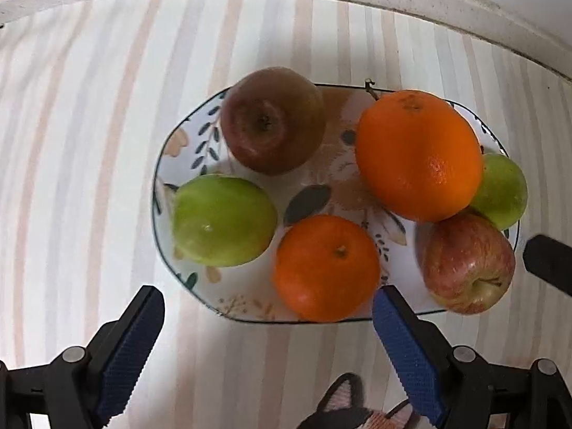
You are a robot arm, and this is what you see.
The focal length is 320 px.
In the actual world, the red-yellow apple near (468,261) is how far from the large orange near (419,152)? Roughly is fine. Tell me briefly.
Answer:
Approximately 7 centimetres.
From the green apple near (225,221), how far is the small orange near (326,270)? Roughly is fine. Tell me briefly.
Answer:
The distance is about 6 centimetres.
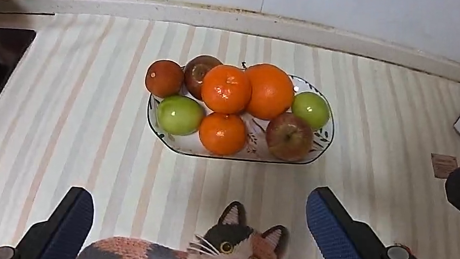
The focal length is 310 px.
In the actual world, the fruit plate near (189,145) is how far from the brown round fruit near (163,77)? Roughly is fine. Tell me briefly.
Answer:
Approximately 10 centimetres.
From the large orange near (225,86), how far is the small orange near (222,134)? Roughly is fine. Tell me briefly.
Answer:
The distance is about 6 centimetres.
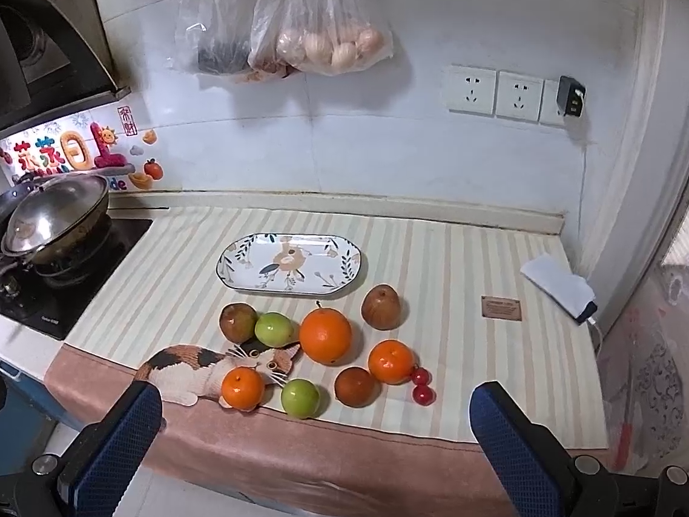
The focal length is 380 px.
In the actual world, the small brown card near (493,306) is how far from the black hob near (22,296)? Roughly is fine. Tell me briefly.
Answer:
Approximately 109 centimetres.
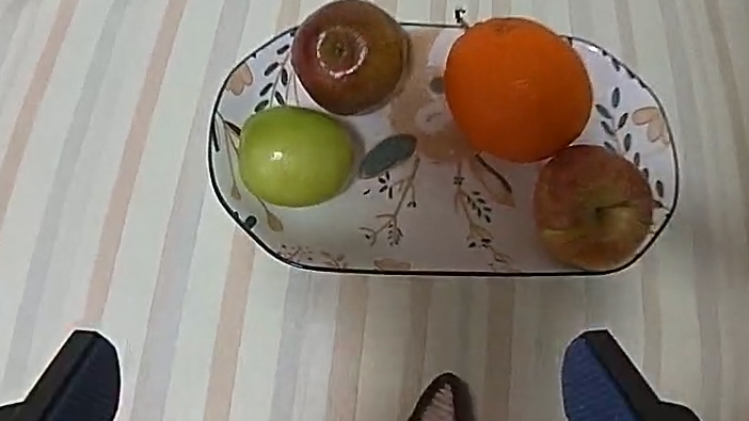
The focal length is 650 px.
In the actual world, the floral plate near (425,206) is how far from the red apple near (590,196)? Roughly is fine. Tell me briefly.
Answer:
Approximately 10 centimetres.
